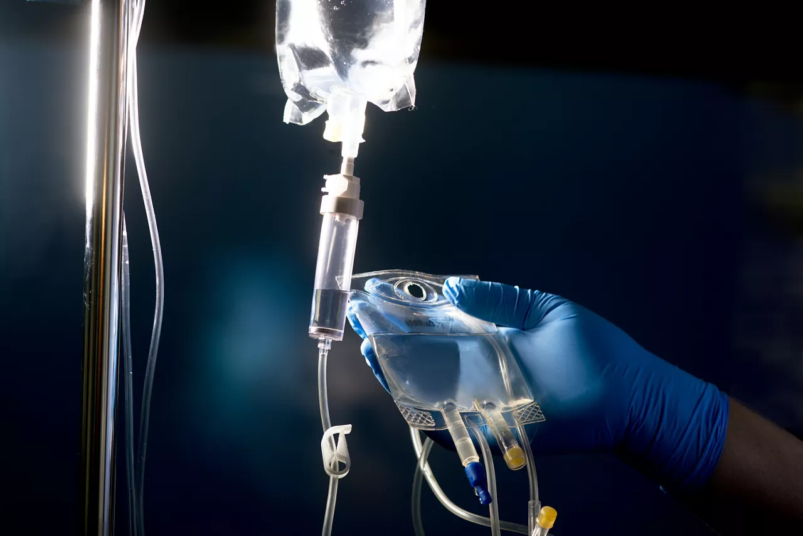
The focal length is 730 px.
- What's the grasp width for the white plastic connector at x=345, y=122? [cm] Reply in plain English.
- Edge to edge, the white plastic connector at x=345, y=122 spans 2.1 cm.
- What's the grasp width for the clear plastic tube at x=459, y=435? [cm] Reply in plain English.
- Edge to edge, the clear plastic tube at x=459, y=435 spans 0.8 cm.
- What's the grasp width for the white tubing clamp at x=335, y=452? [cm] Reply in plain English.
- Edge to edge, the white tubing clamp at x=335, y=452 spans 1.3 cm.
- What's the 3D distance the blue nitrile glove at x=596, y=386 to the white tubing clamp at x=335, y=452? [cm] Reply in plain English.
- A string stretched from the blue nitrile glove at x=596, y=386 to the white tubing clamp at x=335, y=452 would measure 18.2 cm.
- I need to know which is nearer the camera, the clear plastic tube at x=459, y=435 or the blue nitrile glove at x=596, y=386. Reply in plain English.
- Between the clear plastic tube at x=459, y=435 and the blue nitrile glove at x=596, y=386, the one that comes first in depth is the clear plastic tube.
